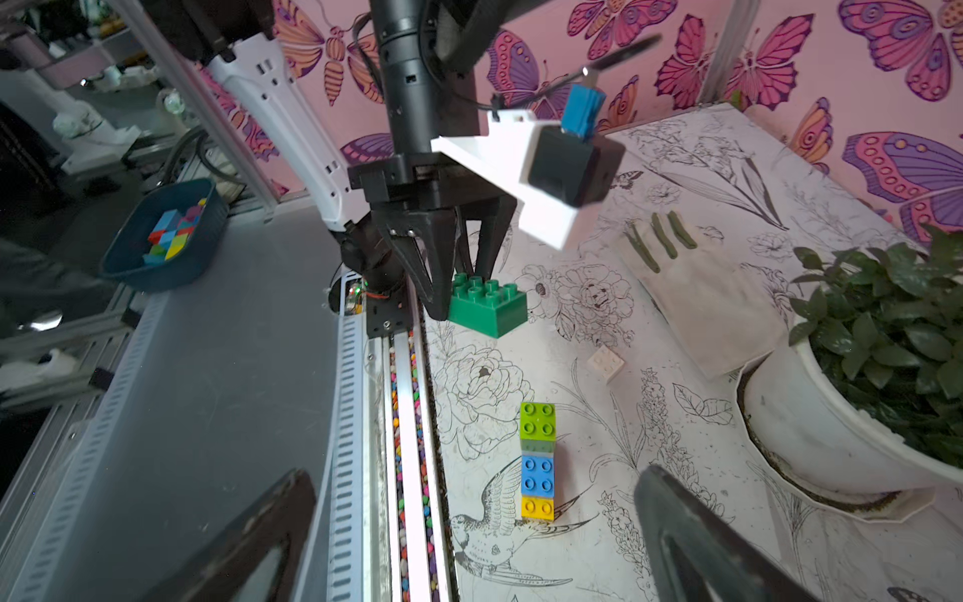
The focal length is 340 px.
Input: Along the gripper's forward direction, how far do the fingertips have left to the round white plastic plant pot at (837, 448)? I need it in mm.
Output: 140 millimetres
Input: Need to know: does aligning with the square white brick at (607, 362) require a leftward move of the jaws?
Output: no
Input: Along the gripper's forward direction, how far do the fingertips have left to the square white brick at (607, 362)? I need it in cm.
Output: 28.4 centimetres
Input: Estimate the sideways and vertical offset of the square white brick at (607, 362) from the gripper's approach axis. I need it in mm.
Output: right: 166 millimetres and down: 173 millimetres
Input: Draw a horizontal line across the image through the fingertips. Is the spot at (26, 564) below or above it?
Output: below
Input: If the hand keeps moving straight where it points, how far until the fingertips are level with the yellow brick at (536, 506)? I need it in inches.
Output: 5.9 inches
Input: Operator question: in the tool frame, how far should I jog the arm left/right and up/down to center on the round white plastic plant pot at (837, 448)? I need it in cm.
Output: right: 30.4 centimetres and down: 14.6 centimetres
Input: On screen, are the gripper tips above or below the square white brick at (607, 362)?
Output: below
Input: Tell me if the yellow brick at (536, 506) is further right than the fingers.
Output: yes
